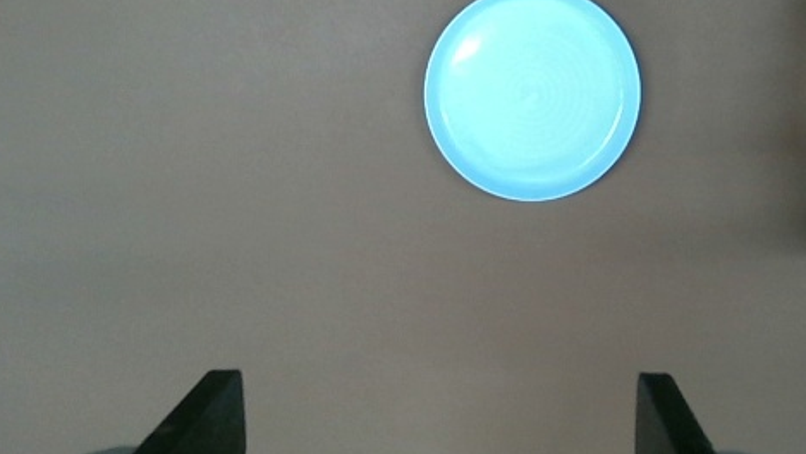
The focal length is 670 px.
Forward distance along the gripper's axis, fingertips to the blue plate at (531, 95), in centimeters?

approx. 43.0cm

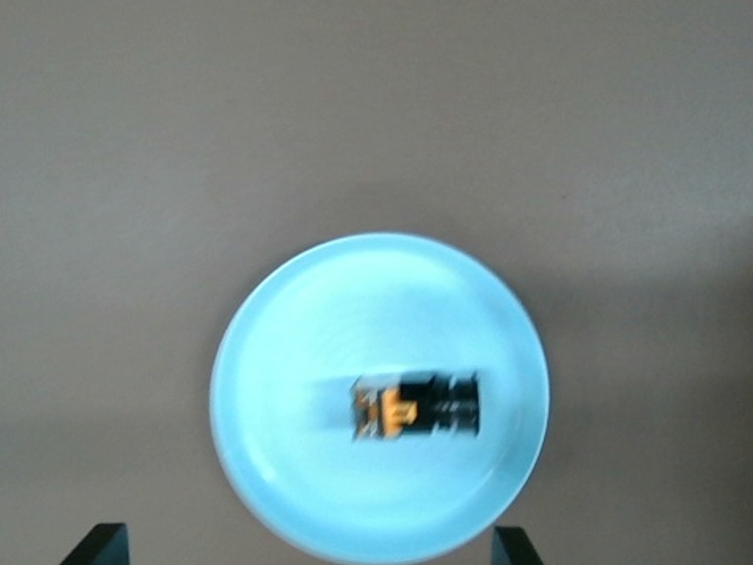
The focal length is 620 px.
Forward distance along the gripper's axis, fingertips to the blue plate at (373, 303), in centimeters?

approx. 18.7cm

